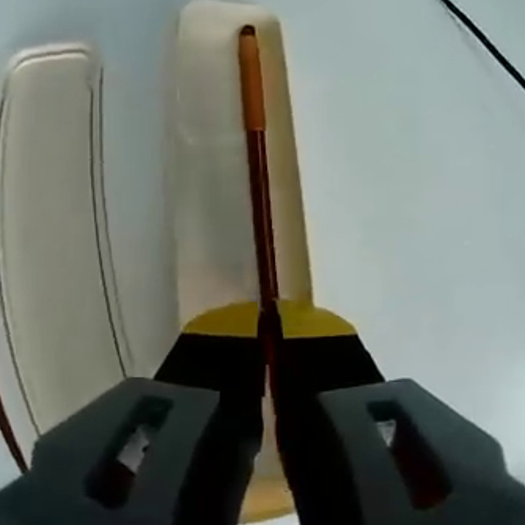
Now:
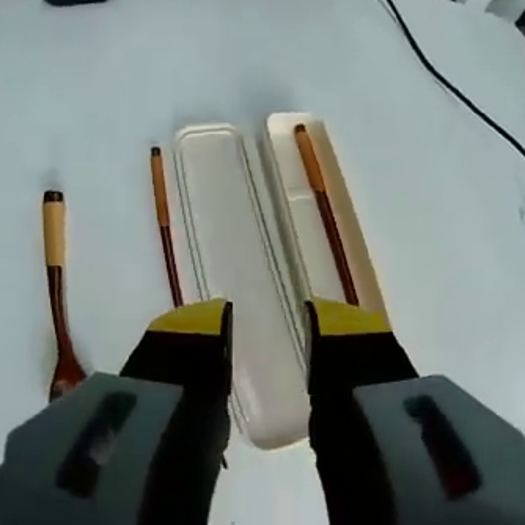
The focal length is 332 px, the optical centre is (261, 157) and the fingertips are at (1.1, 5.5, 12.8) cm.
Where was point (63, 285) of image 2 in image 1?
out of view
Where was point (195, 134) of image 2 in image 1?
[34, 60]
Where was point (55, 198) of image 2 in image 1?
out of view
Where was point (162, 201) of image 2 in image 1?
out of view
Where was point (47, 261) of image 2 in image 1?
out of view
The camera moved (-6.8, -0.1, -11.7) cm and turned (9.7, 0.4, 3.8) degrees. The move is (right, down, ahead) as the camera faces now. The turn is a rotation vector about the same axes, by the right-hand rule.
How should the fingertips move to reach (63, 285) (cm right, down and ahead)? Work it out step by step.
In image 1: out of view, so can't triangulate
Depth by eye ≈ 17.9 cm
Right of the camera ≈ -13.0 cm
Down from the camera ≈ 8.4 cm
Offset = (right, down, depth) - fingertips = (-13.0, 8.4, 17.9) - (1.1, 5.5, 12.8) = (-14.1, 2.9, 5.1) cm
Between the fingers? no
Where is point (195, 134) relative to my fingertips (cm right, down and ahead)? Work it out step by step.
In image 1: (34, 60)
Lens distortion: too large to triangulate
Depth by eye ≈ 26.7 cm
Right of the camera = (x - centre x) · depth / focal length = (195 - 261) · 26.7 / 332 = -5.3 cm
Down from the camera = (y - centre y) · depth / focal length = (134 - 157) · 26.7 / 332 = -1.8 cm
Offset = (right, down, depth) - fingertips = (-5.3, -1.8, 26.7) - (1.1, 5.5, 12.8) = (-6.4, -7.3, 13.9) cm
Between the fingers? no
